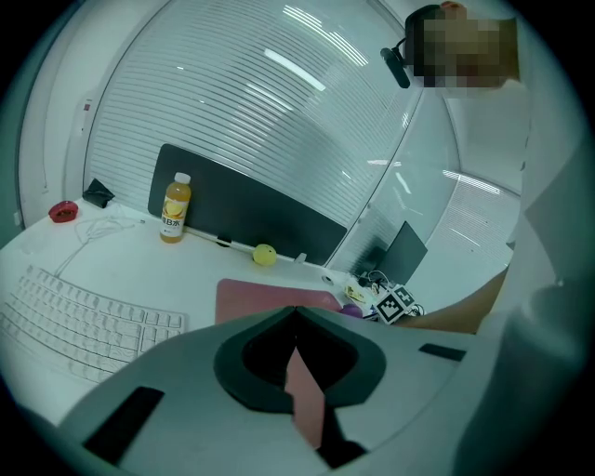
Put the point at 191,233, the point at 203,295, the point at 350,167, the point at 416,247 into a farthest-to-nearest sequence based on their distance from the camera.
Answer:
the point at 416,247
the point at 350,167
the point at 191,233
the point at 203,295

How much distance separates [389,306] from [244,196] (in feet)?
1.708

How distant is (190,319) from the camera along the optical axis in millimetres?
207

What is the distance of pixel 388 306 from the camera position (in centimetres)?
28.7

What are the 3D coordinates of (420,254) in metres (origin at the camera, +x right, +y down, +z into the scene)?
(0.985, 0.118, 0.878)

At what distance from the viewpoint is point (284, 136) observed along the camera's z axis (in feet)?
1.378

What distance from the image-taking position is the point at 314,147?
0.470 metres

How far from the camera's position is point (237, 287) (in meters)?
0.346

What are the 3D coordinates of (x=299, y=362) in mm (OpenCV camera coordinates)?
(12, 260, 241)

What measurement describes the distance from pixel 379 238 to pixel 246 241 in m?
0.831

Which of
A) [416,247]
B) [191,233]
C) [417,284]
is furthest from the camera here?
[417,284]

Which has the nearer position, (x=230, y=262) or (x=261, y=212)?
(x=230, y=262)

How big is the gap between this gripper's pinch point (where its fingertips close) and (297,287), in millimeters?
397

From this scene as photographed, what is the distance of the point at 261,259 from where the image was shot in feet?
1.544

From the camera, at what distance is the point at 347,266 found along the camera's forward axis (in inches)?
33.98

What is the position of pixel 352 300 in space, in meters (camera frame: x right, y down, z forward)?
(0.232, 0.245, 0.509)

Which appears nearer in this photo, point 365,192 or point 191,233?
point 191,233

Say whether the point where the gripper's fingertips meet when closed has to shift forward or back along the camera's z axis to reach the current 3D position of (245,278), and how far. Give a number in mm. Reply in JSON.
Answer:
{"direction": "forward", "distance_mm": 283}

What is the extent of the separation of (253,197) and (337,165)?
36.6 centimetres

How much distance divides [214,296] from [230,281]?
7.0 cm

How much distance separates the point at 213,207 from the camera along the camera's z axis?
1.373 ft

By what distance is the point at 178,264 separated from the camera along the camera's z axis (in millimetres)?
295

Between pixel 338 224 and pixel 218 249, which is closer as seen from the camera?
pixel 218 249

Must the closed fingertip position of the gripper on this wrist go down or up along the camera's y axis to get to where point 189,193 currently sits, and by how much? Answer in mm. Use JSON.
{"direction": "up", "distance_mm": 174}

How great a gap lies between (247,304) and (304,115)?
0.618 m

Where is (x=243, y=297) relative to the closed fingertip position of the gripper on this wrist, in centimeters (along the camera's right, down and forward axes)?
(-13.6, 9.4, 21.6)

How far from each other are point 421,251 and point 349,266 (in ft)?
2.071
